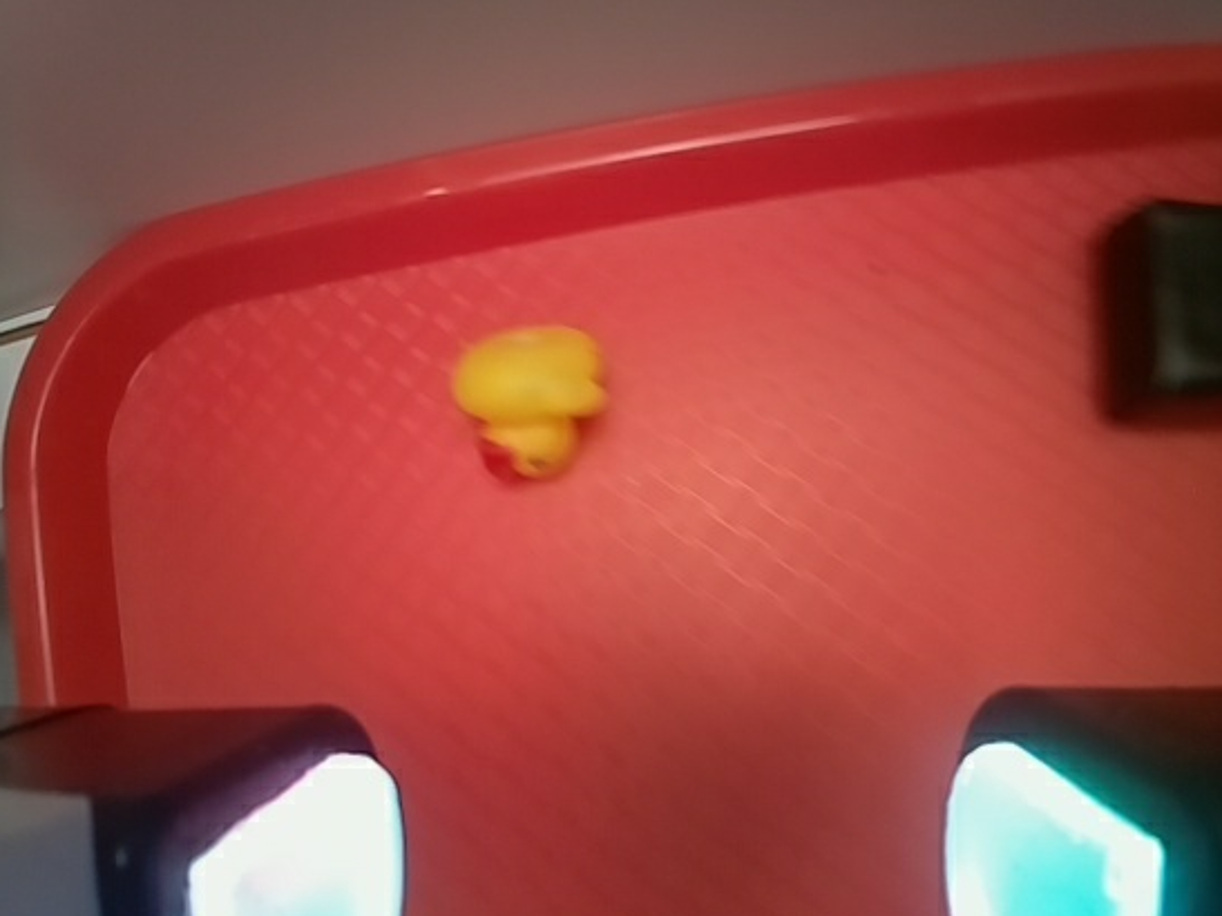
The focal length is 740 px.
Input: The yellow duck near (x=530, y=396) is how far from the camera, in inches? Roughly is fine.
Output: It's about 6 in away.
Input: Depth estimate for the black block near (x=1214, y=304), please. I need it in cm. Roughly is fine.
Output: 15 cm or so.
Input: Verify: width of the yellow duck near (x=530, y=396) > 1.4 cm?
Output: Yes.
